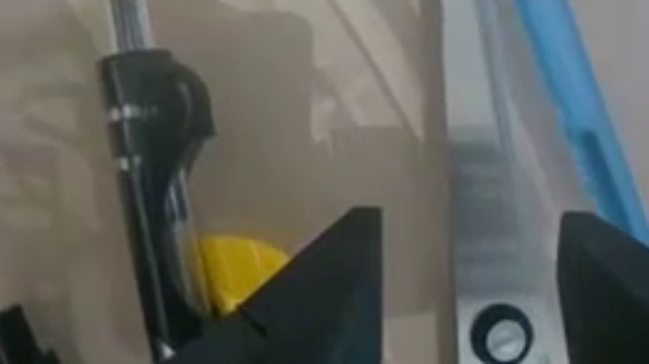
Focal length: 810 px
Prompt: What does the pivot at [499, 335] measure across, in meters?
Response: 0.012 m

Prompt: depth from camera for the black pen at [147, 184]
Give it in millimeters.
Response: 123 mm

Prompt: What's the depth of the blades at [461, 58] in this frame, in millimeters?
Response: 139 mm

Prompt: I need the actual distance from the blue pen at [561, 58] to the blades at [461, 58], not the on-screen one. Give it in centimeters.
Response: 1.8 cm

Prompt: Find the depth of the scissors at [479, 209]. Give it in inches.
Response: 5.5 in

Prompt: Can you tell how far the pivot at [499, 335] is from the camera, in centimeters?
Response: 14.1 cm

